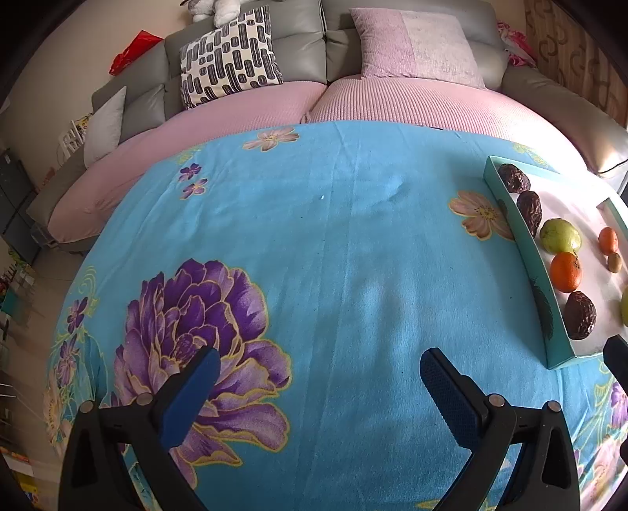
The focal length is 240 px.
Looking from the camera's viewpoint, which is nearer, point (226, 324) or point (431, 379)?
point (431, 379)

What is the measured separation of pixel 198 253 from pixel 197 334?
86 millimetres

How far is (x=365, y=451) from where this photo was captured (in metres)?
0.110

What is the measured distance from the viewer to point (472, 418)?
5.8cm

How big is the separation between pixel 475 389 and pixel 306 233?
0.174 meters

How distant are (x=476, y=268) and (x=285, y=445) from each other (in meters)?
0.187

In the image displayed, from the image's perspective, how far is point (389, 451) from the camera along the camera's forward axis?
108mm

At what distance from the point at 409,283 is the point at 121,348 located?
262 mm

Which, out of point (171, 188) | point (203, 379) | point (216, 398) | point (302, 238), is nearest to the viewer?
point (203, 379)

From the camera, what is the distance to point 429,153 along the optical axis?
10.16 inches

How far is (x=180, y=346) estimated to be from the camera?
0.161 metres

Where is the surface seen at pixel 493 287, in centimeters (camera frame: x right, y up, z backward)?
(13.7, -0.8, -15.2)

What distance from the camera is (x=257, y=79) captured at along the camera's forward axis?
1.913ft

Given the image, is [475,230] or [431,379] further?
[475,230]

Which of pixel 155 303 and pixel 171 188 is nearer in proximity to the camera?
pixel 155 303

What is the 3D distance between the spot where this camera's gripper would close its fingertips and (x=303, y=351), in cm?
2.6

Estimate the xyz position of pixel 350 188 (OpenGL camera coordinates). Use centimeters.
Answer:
(3.3, 9.2, -23.5)

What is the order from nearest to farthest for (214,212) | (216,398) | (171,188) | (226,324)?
(216,398) < (226,324) < (214,212) < (171,188)

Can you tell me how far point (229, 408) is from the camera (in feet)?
0.439

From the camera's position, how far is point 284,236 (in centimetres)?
20.9

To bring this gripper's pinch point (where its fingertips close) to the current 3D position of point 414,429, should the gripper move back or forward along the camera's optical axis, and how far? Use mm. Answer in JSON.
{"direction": "back", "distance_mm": 18}

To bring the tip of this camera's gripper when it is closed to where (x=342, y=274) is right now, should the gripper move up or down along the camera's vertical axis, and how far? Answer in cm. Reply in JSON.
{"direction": "up", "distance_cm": 3.7}

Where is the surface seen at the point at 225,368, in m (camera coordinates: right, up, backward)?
(-0.064, -0.062, -0.149)

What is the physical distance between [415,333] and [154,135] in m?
0.914

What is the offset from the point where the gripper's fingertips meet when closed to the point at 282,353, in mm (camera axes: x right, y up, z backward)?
(-23, -15, -21)

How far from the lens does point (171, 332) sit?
6.61 inches

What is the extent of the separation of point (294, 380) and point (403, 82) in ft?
2.321
